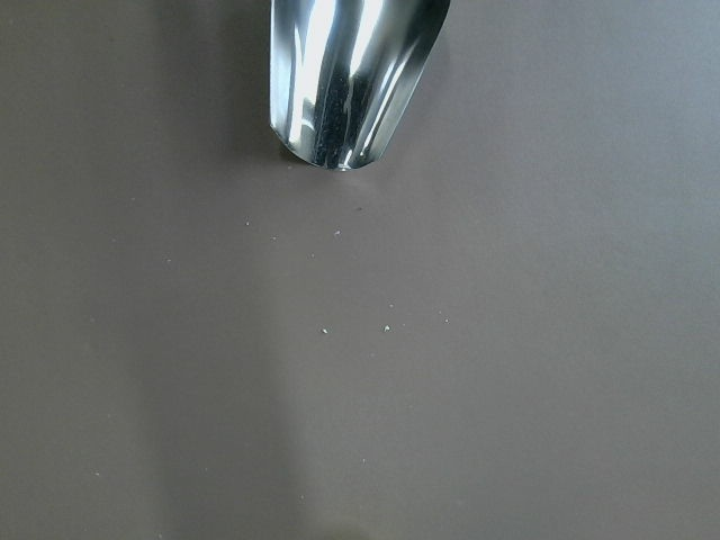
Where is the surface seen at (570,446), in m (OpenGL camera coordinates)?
(0.137, -0.117, -0.341)

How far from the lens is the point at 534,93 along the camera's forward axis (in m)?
0.324

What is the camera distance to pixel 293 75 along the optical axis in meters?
0.296

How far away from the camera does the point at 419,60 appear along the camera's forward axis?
293 millimetres

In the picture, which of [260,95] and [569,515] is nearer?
[260,95]

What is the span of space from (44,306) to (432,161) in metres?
0.260

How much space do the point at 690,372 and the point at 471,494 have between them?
0.163 meters

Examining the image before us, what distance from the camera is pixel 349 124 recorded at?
0.305 m

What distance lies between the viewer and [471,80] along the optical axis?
1.057 ft

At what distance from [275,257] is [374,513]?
18.0cm

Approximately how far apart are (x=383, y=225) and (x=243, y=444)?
16.7 cm

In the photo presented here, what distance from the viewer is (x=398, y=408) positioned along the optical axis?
0.336m

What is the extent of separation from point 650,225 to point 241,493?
31.5 centimetres

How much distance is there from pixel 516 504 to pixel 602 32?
307 mm

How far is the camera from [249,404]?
33.4cm

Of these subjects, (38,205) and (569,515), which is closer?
(38,205)

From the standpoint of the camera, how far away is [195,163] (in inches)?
12.70

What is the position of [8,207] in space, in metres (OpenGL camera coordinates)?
(-0.219, 0.038, -0.322)

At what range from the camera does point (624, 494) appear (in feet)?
1.129

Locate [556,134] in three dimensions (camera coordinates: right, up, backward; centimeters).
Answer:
(12.2, 8.4, -32.6)

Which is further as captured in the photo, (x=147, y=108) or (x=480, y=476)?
(x=480, y=476)
